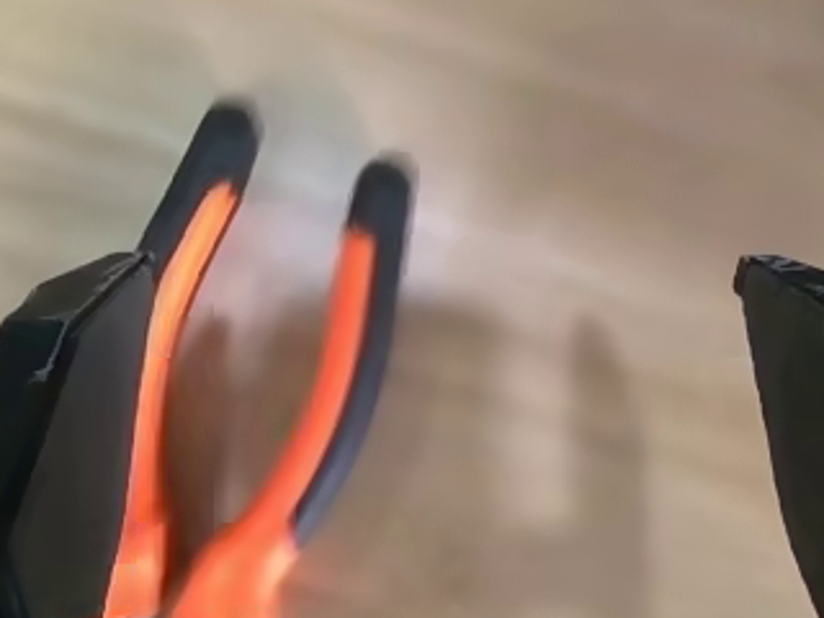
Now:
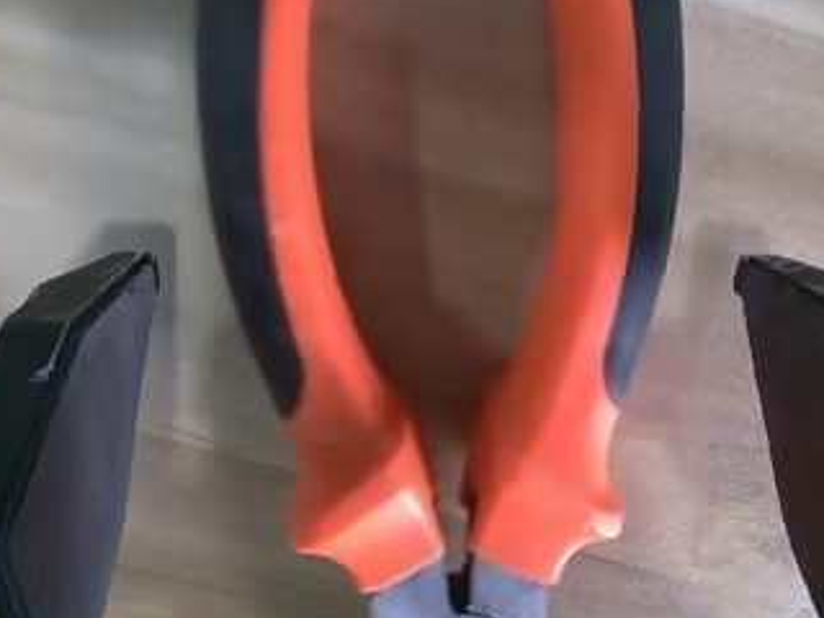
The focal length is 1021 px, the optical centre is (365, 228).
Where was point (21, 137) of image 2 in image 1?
out of view
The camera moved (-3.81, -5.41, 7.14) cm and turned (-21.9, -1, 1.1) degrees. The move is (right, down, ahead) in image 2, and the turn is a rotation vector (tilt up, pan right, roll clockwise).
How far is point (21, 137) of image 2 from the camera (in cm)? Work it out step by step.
Match in image 1: out of view, so can't triangulate
Depth by eye ≈ 13.1 cm
